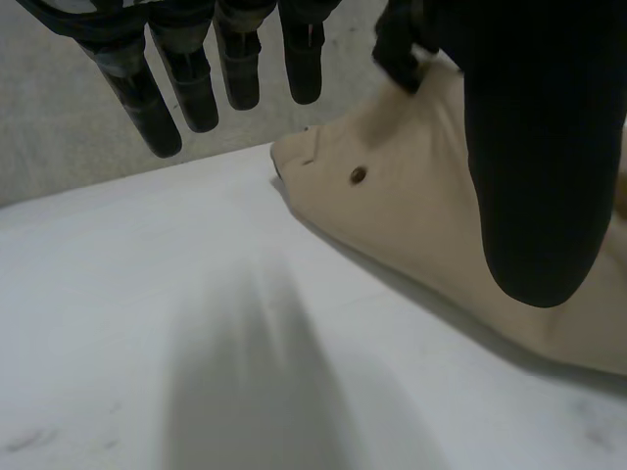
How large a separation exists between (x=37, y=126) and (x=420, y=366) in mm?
714

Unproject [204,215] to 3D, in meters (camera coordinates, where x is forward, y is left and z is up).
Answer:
(0.470, 0.134, 0.027)

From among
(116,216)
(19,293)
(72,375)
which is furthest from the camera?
(116,216)

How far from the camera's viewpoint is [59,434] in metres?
0.207

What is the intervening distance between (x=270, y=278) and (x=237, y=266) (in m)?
0.042

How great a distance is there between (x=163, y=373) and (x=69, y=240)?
318 millimetres

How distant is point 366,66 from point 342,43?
65mm

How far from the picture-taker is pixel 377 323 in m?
0.256

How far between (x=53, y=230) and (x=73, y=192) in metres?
0.190

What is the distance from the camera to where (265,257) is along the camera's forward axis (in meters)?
0.355

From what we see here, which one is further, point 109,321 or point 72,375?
point 109,321

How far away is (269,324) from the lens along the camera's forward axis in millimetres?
268

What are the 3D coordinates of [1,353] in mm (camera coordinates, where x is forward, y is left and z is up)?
(280, 230, -85)

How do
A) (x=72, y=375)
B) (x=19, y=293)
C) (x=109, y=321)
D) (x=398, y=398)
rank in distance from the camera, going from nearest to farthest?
(x=398, y=398)
(x=72, y=375)
(x=109, y=321)
(x=19, y=293)

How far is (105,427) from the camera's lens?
207mm

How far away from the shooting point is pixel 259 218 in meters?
0.436

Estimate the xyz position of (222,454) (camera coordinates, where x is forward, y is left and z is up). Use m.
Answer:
(0.185, 0.044, -0.105)

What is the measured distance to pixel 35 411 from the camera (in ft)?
0.736

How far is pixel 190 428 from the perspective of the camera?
0.201m

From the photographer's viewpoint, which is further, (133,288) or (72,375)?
(133,288)

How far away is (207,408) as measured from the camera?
0.211 metres

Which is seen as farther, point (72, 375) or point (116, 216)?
point (116, 216)

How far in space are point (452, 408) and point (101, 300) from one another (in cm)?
28.8
